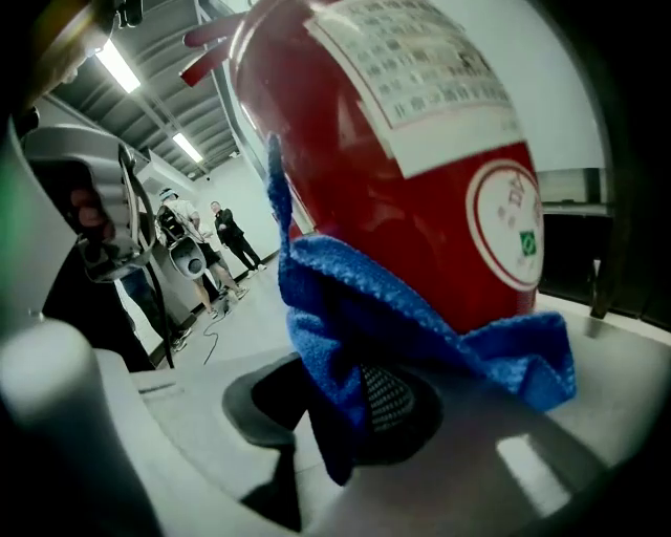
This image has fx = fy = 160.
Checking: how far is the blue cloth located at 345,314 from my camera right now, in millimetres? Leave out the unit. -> 96
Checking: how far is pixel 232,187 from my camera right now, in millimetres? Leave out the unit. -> 3415
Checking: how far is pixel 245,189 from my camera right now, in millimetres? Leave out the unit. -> 3493
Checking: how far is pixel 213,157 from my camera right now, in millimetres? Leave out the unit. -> 2948
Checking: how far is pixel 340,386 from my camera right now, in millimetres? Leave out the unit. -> 78
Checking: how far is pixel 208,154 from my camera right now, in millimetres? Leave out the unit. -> 2726
